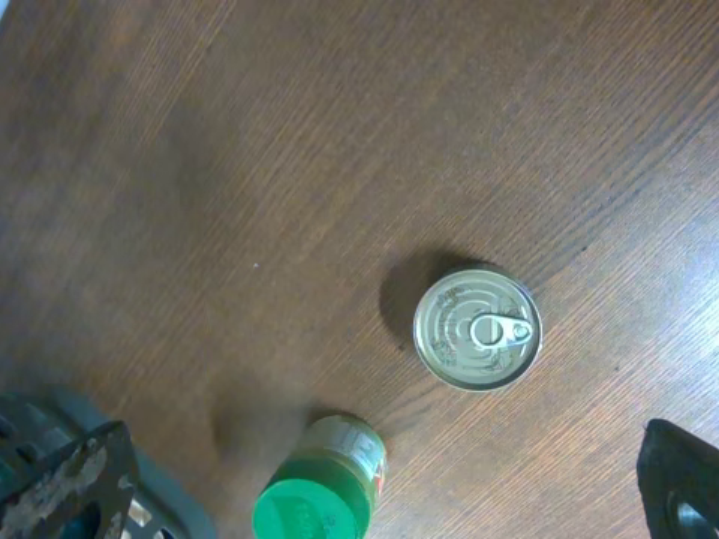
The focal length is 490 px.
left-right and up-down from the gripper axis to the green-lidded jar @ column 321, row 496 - 4.0cm to the left, 16.0cm down
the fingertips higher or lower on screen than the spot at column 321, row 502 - higher
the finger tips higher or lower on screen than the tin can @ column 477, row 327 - lower
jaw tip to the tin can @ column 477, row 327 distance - 20.3cm
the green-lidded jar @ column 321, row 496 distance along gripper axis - 12.3cm
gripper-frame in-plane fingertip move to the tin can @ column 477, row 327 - 5.0cm to the right, 8.2cm down
